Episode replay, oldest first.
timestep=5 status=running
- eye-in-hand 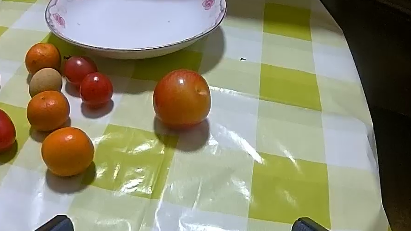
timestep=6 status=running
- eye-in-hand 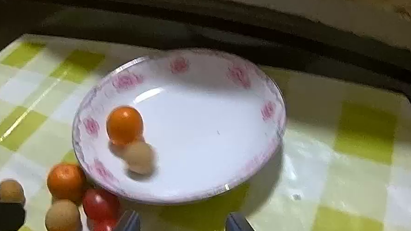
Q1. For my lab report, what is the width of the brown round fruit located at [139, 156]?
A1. 2.7 cm.

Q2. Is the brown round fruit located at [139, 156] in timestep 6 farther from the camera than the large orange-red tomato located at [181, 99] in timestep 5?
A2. Yes.

